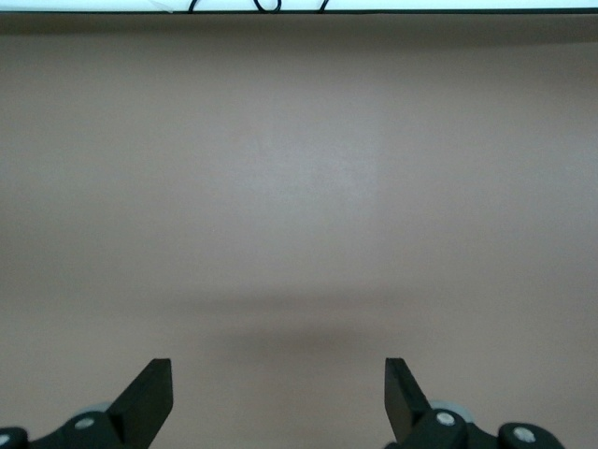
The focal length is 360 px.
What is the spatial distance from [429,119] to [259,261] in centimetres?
37.3

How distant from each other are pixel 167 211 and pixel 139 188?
62mm

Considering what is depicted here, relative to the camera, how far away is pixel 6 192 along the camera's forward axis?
0.61 meters

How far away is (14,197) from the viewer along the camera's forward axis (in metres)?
0.61

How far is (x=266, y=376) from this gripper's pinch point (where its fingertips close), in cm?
48.8

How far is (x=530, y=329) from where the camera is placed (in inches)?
24.13

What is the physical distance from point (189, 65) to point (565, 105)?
2.102 ft

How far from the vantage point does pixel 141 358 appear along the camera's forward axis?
0.61m

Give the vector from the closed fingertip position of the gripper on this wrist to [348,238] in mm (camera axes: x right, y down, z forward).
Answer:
(89, -46, 445)

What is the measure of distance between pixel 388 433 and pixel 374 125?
0.52 meters

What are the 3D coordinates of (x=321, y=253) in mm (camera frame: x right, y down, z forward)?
(33, 43, 609)

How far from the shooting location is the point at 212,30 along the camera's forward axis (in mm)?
605

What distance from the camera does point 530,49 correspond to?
608 millimetres

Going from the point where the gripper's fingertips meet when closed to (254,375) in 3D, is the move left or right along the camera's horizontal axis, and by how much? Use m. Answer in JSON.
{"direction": "left", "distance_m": 0.070}

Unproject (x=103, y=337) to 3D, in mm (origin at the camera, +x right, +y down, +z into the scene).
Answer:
(-338, 184, 610)

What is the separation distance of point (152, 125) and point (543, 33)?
2.224ft

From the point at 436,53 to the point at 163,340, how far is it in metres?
0.67

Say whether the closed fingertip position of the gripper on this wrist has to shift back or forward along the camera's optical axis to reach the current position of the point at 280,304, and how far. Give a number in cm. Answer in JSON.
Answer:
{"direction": "forward", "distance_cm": 44.6}

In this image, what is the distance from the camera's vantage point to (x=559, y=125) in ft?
2.00

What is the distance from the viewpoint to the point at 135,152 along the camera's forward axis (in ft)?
1.99

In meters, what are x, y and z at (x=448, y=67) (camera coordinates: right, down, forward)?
(0.248, -0.271, 0.608)

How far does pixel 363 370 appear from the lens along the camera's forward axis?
2.008 feet
